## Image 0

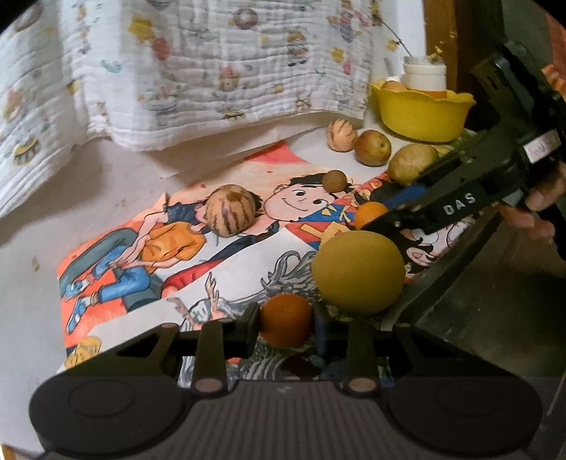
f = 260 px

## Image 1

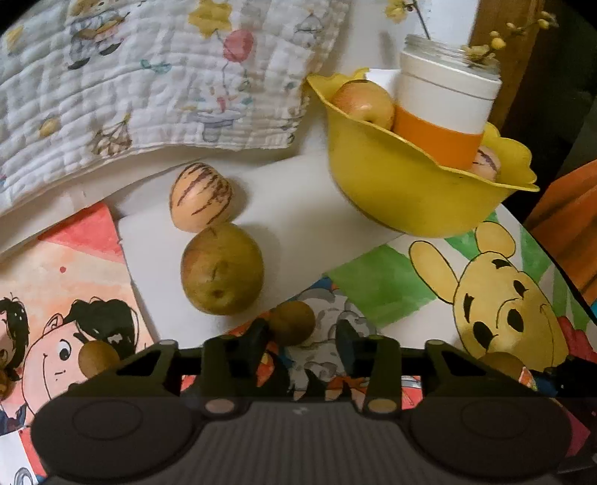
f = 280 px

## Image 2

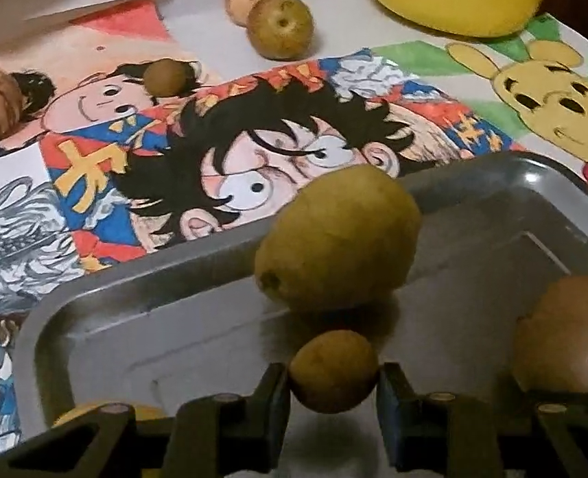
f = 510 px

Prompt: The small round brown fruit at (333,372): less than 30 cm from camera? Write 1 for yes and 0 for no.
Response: 1

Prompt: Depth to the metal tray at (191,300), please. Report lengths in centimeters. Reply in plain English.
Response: From where the picture was taken, the metal tray at (191,300) is about 21.8 cm away.

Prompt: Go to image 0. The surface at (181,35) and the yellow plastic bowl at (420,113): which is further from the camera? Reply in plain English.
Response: Between the surface at (181,35) and the yellow plastic bowl at (420,113), the object deeper in the scene is the yellow plastic bowl at (420,113).

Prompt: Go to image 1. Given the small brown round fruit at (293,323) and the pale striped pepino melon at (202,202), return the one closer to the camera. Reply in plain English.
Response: Looking at the small brown round fruit at (293,323) and the pale striped pepino melon at (202,202), the camera sits closer to the small brown round fruit.

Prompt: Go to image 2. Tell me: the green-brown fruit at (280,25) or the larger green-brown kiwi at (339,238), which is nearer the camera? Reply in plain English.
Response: In the comparison between the green-brown fruit at (280,25) and the larger green-brown kiwi at (339,238), the closer to the camera is the larger green-brown kiwi.

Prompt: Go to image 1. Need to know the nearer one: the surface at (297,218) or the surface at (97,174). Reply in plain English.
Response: Of the surface at (297,218) and the surface at (97,174), nearest the camera position is the surface at (97,174).

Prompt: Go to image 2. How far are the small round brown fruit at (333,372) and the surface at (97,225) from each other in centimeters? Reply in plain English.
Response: The distance separating the small round brown fruit at (333,372) and the surface at (97,225) is roughly 16.4 cm.

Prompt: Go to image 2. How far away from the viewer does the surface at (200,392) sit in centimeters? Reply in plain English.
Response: The surface at (200,392) lies at roughly 18.8 cm from the camera.

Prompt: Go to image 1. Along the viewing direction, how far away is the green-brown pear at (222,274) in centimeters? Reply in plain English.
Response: In camera coordinates, the green-brown pear at (222,274) has a depth of 13.9 cm.

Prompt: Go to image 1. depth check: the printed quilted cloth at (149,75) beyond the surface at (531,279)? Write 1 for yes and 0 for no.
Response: 0

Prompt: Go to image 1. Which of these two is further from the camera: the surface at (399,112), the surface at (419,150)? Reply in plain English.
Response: Looking at the surface at (399,112) and the surface at (419,150), the one further back is the surface at (399,112).

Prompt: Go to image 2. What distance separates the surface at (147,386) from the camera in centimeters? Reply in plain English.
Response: The distance from the camera to the surface at (147,386) is 18.8 cm.

